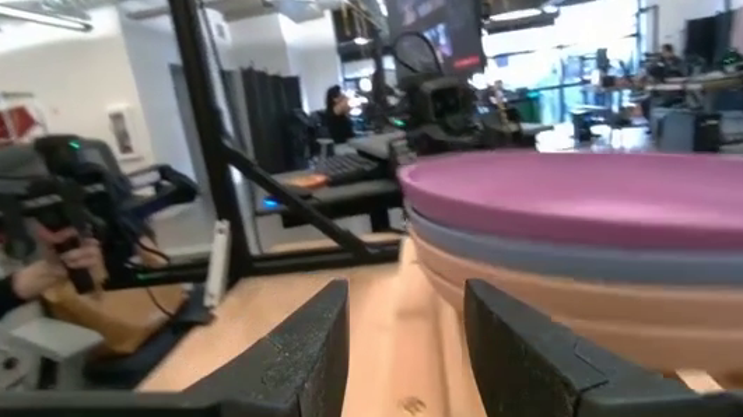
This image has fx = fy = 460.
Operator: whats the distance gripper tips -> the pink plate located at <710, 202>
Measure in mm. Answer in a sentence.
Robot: The pink plate located at <710, 202> lies roughly 213 mm from the fingertips.
